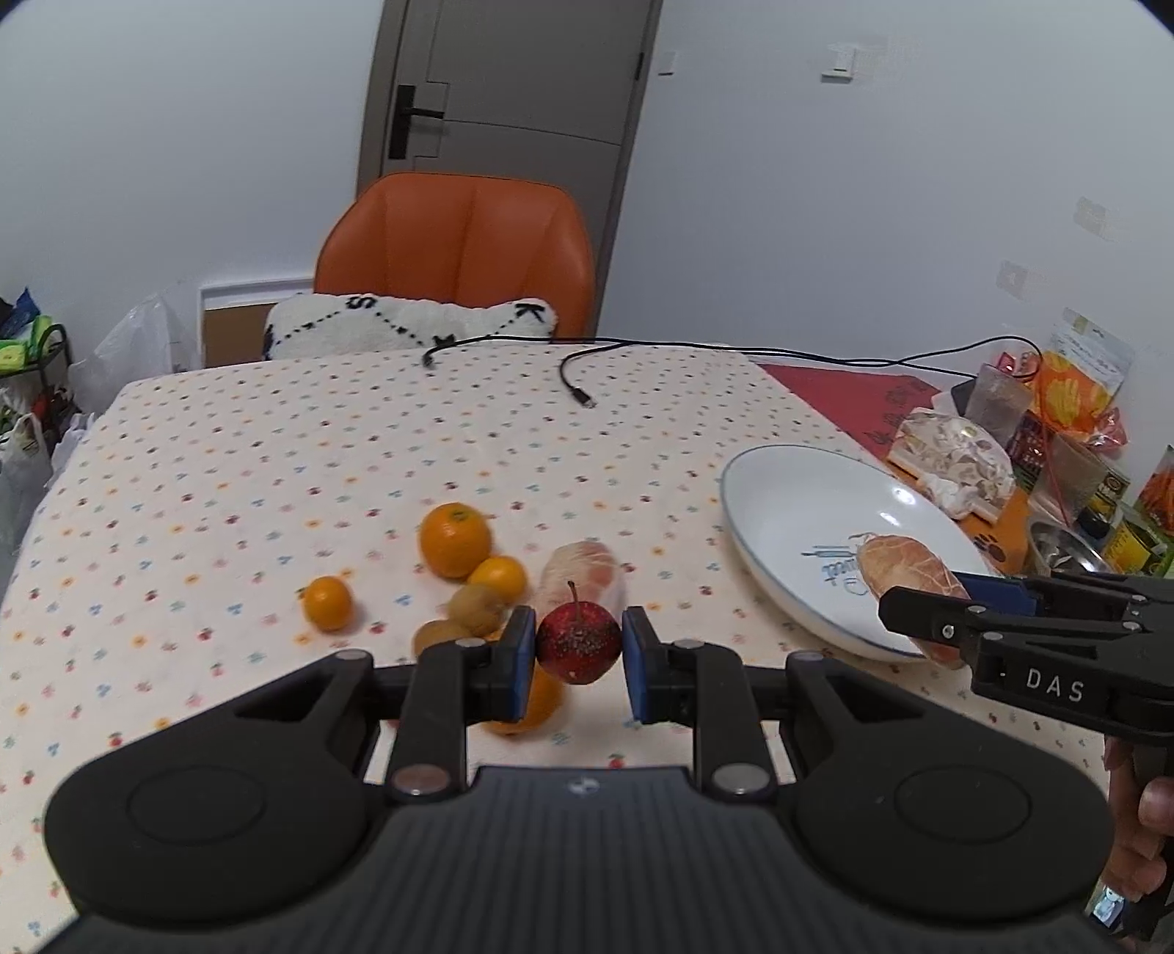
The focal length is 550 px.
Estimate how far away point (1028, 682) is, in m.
0.116
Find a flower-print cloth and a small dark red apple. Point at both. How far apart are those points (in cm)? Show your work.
Flower-print cloth: pixel (218, 488), depth ≈ 29.4 cm
Small dark red apple: pixel (577, 643), depth ≈ 14.1 cm
Offset in the image plane ≈ 23.6 cm
Depth offset = 29.4 - 14.1 = 15.3 cm
Distance = √(offset in the image plane² + depth offset²) = √(23.6² + 15.3²) = 28.1 cm
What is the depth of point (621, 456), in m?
0.406
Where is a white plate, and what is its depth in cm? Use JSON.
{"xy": [800, 508], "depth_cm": 37.3}
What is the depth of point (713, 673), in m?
0.094
